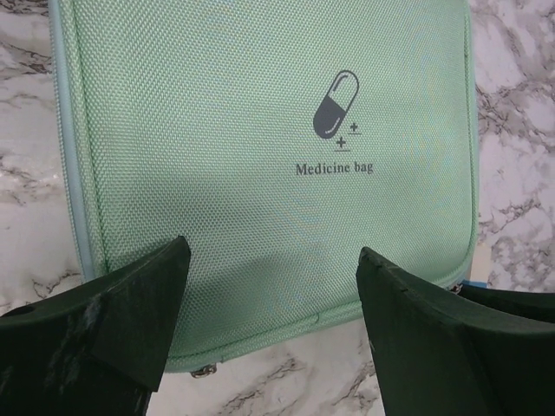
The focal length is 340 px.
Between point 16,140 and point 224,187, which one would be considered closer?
point 224,187

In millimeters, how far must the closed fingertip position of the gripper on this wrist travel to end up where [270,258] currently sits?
24

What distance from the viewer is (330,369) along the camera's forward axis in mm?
306

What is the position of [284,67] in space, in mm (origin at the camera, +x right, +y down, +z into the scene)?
(3, -72, 168)

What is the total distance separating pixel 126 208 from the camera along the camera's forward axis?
0.140 meters

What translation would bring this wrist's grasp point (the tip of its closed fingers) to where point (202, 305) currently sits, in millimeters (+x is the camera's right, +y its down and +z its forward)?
(-30, 25, 8)

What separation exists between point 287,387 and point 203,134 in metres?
0.229

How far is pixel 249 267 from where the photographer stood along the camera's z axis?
167mm

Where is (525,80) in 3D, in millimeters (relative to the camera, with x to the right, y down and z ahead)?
(328, -176, 448)

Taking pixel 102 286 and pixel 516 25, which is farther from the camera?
pixel 516 25

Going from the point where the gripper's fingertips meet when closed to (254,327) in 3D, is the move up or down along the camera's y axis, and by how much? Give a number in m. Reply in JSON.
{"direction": "down", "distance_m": 0.039}

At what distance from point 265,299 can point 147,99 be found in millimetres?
108

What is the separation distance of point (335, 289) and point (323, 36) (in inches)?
5.38

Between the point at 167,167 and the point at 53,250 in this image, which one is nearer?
the point at 167,167

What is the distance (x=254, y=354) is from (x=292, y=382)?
47mm

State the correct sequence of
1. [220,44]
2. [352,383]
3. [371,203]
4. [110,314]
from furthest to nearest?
[352,383]
[371,203]
[220,44]
[110,314]

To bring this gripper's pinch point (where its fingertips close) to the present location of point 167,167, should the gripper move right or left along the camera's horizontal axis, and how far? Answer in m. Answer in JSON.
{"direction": "left", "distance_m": 0.042}

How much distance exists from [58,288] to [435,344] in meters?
0.215

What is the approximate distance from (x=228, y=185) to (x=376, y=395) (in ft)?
0.943

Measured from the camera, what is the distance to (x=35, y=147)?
198 millimetres

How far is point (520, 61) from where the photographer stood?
441 mm

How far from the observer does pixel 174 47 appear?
5.82 inches

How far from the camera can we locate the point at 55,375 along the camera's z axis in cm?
7.0

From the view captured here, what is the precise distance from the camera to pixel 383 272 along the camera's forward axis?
0.112 meters

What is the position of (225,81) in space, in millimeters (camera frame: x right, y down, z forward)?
(-26, -61, 158)

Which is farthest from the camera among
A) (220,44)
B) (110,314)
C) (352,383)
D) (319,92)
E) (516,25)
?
(516,25)

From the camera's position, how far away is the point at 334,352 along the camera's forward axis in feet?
1.010
